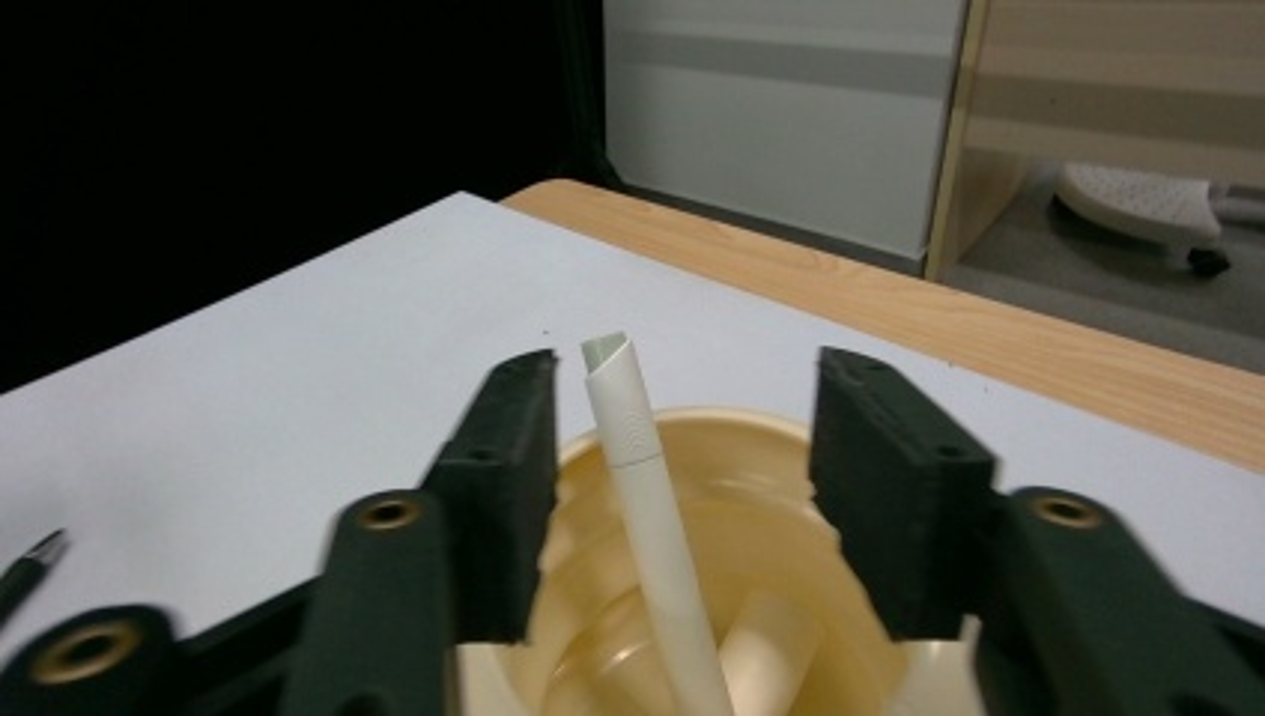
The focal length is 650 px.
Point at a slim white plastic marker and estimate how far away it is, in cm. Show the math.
Location: (616, 386)
Edge pixels: (629, 536), (678, 522)
Apparent size = √((678 - 629)² + (536 - 522)²) = 51 px
Physical size ≈ 1.1 cm
Depth = focal length × physical size / apparent size = 650 × 1.1 / 51 = 14.0 cm
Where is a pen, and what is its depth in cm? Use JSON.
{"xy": [34, 574], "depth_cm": 25.7}
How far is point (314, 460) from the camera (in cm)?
30.1
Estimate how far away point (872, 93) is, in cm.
129.7
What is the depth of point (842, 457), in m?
0.089
